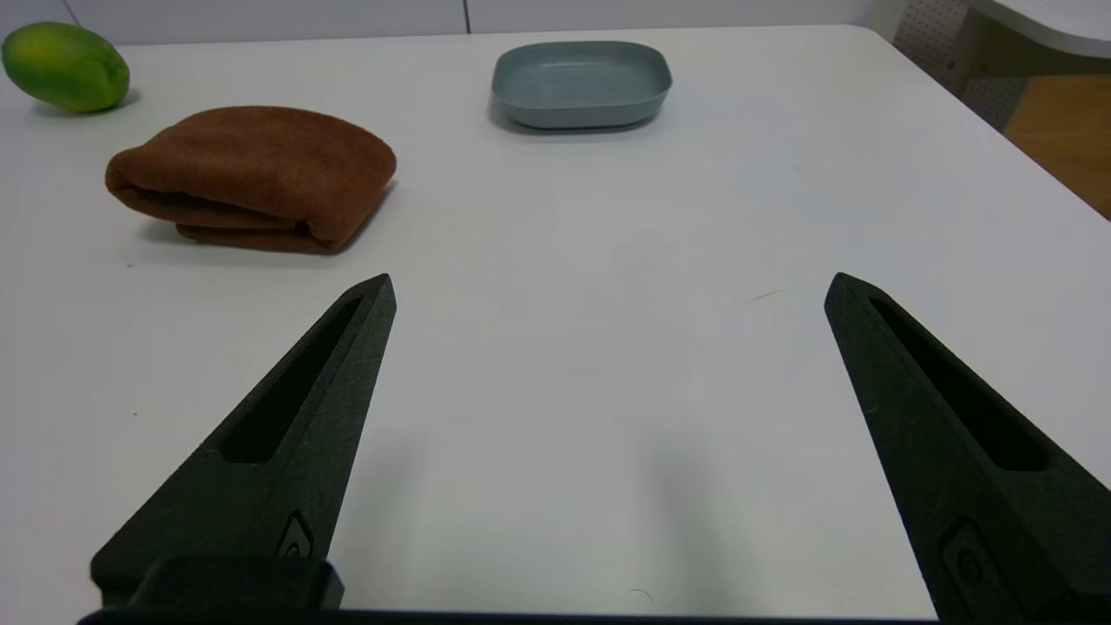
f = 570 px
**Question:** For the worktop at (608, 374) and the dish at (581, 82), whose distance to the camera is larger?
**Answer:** the dish

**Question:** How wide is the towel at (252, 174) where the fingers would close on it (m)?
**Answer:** 0.084 m

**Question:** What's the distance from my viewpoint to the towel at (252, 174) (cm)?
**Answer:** 28.5 cm

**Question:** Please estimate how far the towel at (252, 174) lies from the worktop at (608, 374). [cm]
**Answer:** 20.7 cm

